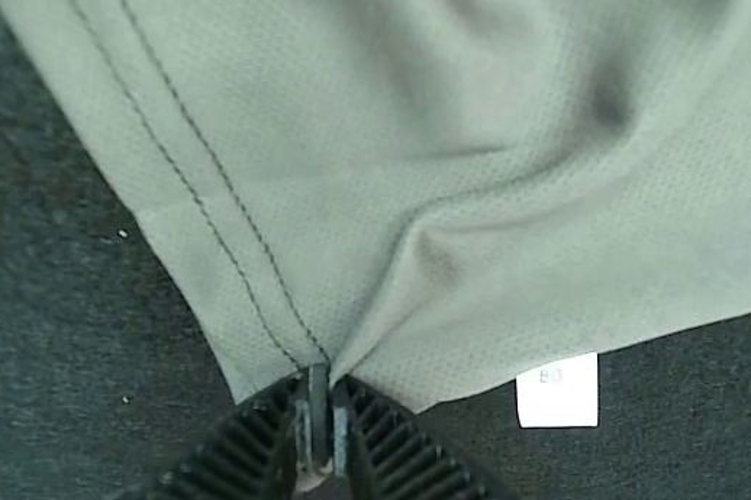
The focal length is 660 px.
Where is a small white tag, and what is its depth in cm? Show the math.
Location: (558, 390)
Opposite edges: (516, 392), (597, 389)
Size in pixels = √((597 - 516)² + (392 - 389)²) = 81 px
Real size ≈ 2.2 cm
Distance = focal length × real size / size in pixels = 660 × 2.2 / 81 = 17.9 cm
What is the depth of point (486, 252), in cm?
16.0
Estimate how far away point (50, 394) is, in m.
0.150
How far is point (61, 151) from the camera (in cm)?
11.8
